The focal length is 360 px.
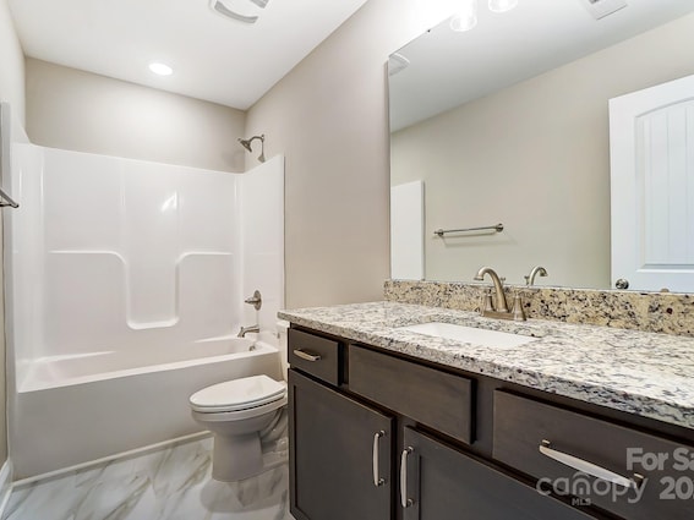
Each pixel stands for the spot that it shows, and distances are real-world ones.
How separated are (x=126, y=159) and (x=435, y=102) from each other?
2.38m

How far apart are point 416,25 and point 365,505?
187 centimetres

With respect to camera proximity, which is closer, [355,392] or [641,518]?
[641,518]

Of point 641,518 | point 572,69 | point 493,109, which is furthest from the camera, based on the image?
point 493,109

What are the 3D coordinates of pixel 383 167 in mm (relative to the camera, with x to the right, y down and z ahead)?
(185, -461, 1771)

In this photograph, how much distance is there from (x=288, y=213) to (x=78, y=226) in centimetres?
150

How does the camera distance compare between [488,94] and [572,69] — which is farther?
[488,94]

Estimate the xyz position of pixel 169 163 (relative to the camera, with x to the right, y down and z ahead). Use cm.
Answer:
(-144, -79, 298)

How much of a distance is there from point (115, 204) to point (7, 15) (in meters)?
1.18

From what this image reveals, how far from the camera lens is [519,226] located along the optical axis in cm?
126

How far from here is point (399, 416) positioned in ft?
3.09

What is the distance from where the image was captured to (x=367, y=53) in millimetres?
1863

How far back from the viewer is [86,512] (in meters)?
1.62

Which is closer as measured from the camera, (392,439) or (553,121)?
(392,439)

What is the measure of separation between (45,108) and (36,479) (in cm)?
230

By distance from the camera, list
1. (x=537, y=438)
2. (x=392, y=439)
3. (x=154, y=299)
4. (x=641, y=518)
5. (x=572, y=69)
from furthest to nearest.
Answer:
(x=154, y=299), (x=572, y=69), (x=392, y=439), (x=537, y=438), (x=641, y=518)

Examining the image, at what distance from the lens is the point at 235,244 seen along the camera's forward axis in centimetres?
325

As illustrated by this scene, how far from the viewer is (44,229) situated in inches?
99.6

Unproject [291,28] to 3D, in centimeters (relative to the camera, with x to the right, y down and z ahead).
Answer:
(-32, -134, 209)

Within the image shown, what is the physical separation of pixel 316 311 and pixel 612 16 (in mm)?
1375

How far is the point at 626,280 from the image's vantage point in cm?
100

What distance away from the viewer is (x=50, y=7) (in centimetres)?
199

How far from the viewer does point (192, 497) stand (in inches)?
67.1
